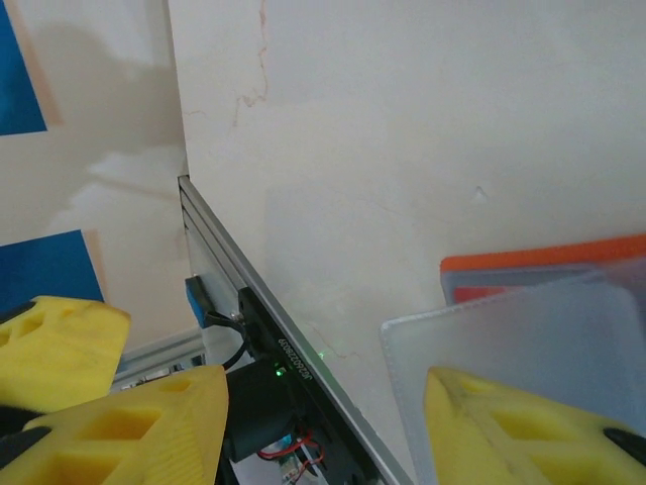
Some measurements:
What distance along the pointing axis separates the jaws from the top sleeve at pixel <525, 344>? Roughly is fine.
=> 30 mm
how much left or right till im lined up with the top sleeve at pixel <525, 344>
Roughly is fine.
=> Right 64 mm
